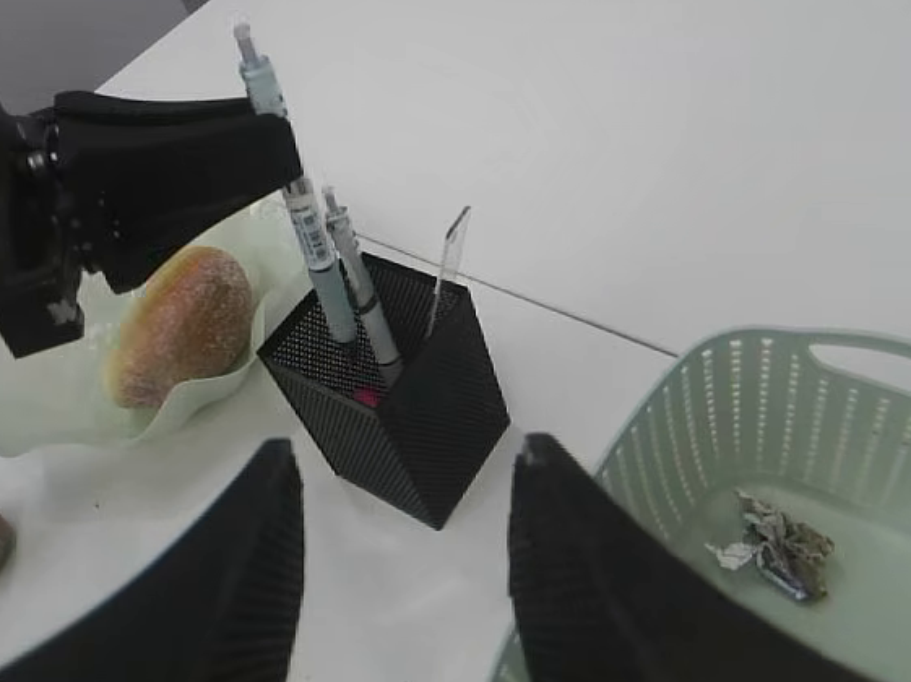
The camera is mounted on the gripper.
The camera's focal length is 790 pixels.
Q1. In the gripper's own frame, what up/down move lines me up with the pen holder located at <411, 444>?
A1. down: 13.0 cm

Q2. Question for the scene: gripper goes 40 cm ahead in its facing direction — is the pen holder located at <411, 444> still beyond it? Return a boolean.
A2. false

